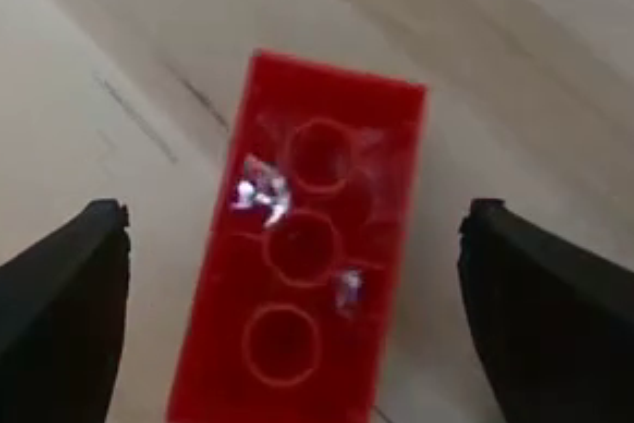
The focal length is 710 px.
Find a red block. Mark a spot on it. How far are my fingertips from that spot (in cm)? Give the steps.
Where the fingertips would meet: at (298, 230), depth ≈ 11.0 cm
Red block: at (297, 278), depth ≈ 11.9 cm
Forward = object depth − fingertip depth = 11.9 − 11.0 = 0.9 cm
Right of the fingertips ≈ 0.1 cm
Down from the fingertips ≈ 1.0 cm
Straight-line distance = √(forward² + right² + down²) = √(0.9² + 0.1² + 1.0²) = 1.3 cm
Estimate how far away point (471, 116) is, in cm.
14.6
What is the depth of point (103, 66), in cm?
15.1
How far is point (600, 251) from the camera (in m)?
0.139
